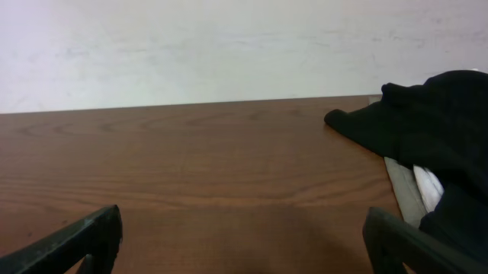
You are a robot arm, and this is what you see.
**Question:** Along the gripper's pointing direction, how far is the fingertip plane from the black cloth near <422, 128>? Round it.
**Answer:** about 29 cm

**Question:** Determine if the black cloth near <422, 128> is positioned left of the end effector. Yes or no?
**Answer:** no

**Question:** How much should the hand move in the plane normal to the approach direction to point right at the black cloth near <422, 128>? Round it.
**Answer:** right 29 cm / down 8 cm

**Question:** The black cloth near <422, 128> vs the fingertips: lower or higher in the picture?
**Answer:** higher

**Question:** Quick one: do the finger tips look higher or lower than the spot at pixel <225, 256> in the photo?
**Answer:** higher

